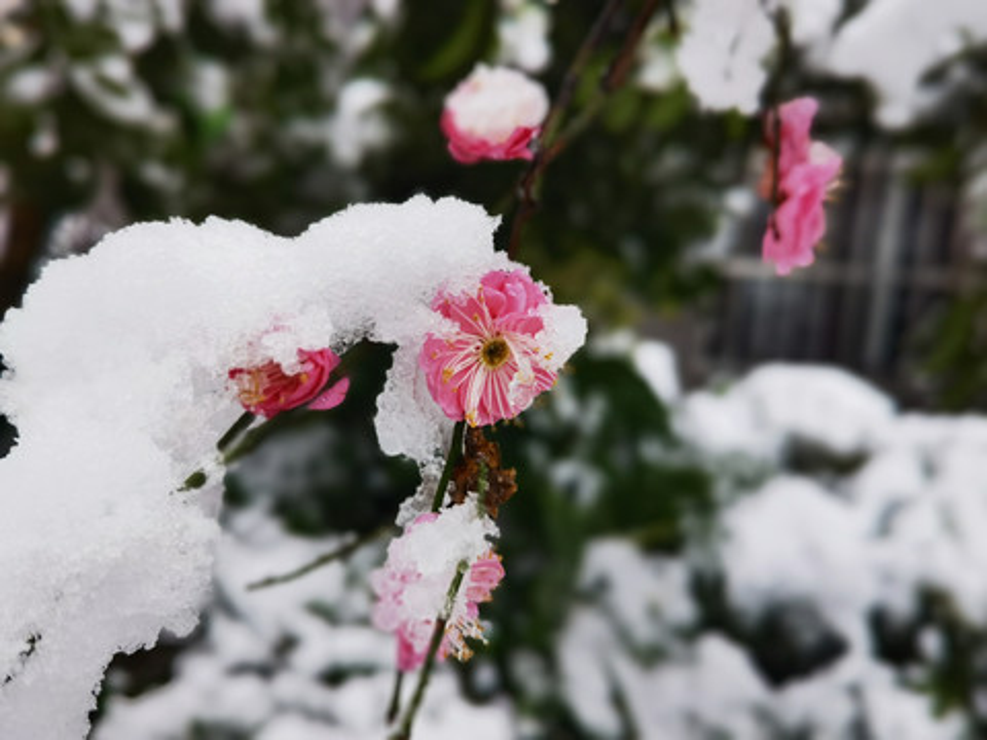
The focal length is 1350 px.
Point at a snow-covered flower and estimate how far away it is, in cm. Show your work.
Pixel: (796, 186)
Edge pixels: (786, 274), (802, 97)
Size in pixels = √((802 − 786)² + (274 − 97)²) = 178 px
True size ≈ 3.2 cm
Distance from the camera = focal length × true size ÷ size in pixels = 1350 × 3.2 ÷ 178 = 24.3 cm
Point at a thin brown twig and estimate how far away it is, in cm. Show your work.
Pixel: (321, 560)
Edge pixels: (247, 588), (391, 527)
Size in pixels = √((391 − 247)² + (588 − 527)²) = 156 px
True size ≈ 2.5 cm
Distance from the camera = focal length × true size ÷ size in pixels = 1350 × 2.5 ÷ 156 = 21.6 cm
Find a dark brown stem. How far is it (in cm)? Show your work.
Pixel: (449, 465)
Edge pixels: (434, 510), (463, 422)
Size in pixels = √((463 − 434)² + (510 − 422)²) = 93 px
True size ≈ 1.3 cm
Distance from the camera = focal length × true size ÷ size in pixels = 1350 × 1.3 ÷ 93 = 18.9 cm
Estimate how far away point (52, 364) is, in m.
0.194
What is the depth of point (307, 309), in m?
0.191
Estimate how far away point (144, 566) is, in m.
0.189
